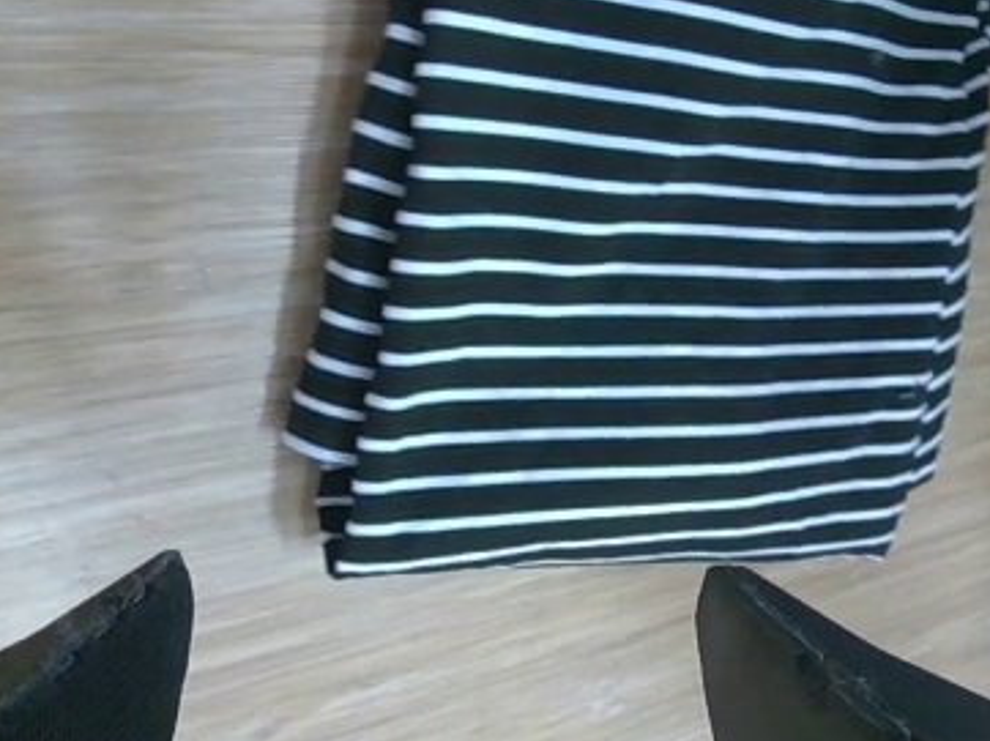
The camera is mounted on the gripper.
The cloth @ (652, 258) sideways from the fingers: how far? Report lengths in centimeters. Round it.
Right 4 cm.
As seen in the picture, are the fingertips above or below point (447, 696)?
Above.
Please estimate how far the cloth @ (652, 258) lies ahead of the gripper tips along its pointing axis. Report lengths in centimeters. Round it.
11 cm.
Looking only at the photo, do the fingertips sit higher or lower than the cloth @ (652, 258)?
Lower.
